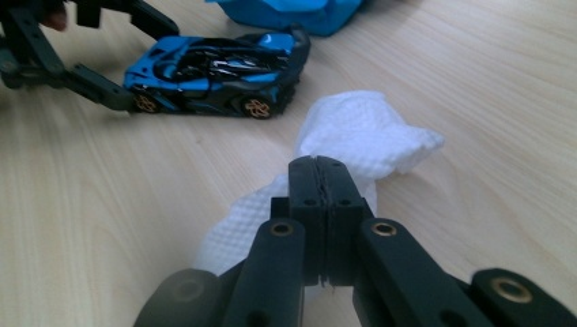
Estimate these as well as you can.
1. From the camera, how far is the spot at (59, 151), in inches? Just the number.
8.7
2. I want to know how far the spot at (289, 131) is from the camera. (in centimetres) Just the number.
20.0
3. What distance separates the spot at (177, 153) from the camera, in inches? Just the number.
8.0
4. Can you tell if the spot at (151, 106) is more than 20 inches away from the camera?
No
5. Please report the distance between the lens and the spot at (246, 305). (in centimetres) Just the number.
4.8
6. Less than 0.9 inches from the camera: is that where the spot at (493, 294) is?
No
